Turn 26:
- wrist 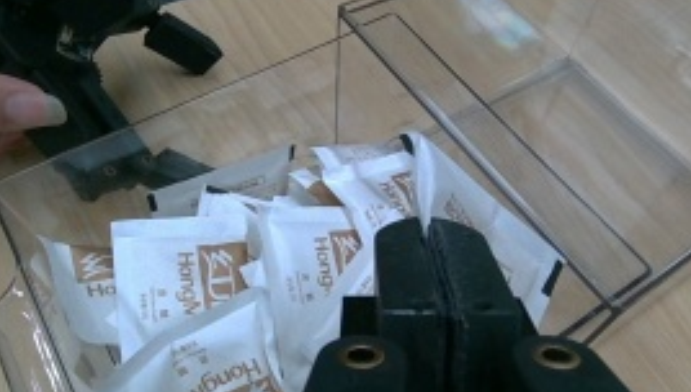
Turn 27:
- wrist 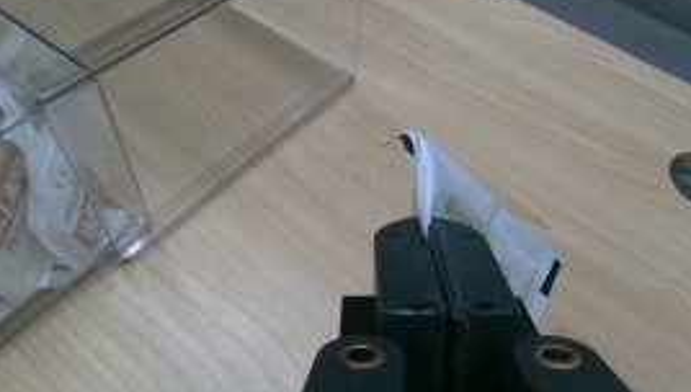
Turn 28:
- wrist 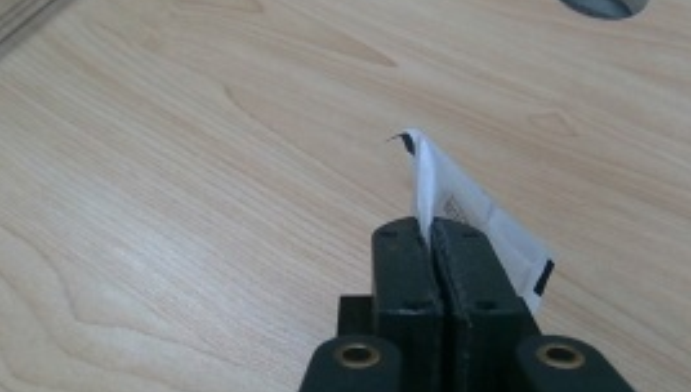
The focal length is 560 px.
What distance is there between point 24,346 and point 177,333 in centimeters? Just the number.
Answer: 5.0
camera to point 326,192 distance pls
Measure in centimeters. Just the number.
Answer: 21.9
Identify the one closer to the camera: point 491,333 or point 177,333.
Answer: point 491,333
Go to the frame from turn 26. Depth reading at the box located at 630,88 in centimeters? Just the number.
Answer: 35.1
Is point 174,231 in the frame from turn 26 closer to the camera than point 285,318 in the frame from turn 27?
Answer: yes
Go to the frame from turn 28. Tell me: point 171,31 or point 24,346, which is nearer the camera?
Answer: point 24,346
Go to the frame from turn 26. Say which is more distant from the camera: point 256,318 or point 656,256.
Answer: point 656,256
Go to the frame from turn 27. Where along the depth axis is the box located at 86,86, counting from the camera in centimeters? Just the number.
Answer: 21.0
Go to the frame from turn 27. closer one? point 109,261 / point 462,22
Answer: point 109,261
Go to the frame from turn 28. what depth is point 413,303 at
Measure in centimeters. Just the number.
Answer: 8.2
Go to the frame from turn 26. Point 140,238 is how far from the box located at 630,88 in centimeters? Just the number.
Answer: 30.5
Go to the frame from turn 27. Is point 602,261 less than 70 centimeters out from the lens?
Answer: yes
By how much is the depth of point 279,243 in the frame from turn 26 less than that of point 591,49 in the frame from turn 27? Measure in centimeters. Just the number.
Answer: 19.9
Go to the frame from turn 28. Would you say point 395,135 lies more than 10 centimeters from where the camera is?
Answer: yes
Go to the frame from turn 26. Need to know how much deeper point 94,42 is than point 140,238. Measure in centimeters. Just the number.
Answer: 5.5
